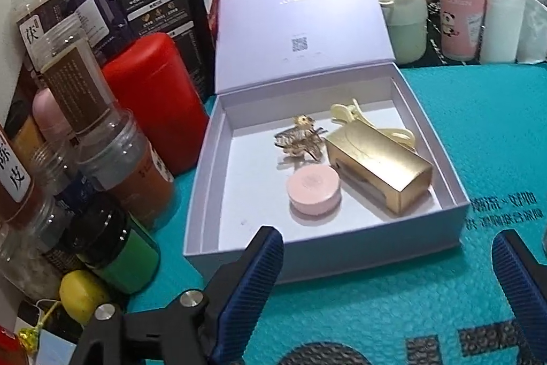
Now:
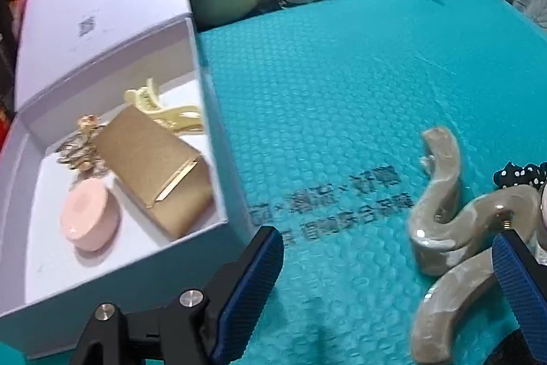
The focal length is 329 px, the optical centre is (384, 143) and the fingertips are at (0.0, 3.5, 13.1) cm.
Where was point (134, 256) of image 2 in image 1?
[364, 224]
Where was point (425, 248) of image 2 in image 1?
out of view
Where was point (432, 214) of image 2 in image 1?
out of view
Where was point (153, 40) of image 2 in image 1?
[363, 72]
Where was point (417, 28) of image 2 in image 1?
out of view
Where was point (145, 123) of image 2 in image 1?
[377, 136]
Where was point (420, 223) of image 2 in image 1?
out of view
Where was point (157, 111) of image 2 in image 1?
[373, 127]
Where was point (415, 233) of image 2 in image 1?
out of view
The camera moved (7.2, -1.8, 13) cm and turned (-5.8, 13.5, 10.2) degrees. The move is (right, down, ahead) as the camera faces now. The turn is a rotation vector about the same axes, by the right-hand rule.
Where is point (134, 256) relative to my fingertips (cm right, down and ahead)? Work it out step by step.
Match in image 1: (364, 224)
Lens distortion: too large to triangulate
Estimated depth ≈ 15.1 cm
Right of the camera ≈ -15.5 cm
Down from the camera ≈ 7.0 cm
Offset = (right, down, depth) - fingertips = (-15.5, 7.0, 15.1) - (0.0, 3.5, 13.1) = (-15.5, 3.5, 2.0) cm
Would the fingertips close on that exact spot? no
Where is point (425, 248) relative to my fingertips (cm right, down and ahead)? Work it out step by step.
Match in image 1: out of view, so can't triangulate
Estimated depth ≈ 13.5 cm
Right of the camera ≈ 1.8 cm
Down from the camera ≈ 4.5 cm
Offset = (right, down, depth) - fingertips = (1.8, 4.5, 13.5) - (0.0, 3.5, 13.1) = (1.8, 1.0, 0.4) cm
Would the fingertips close on that exact spot? maybe
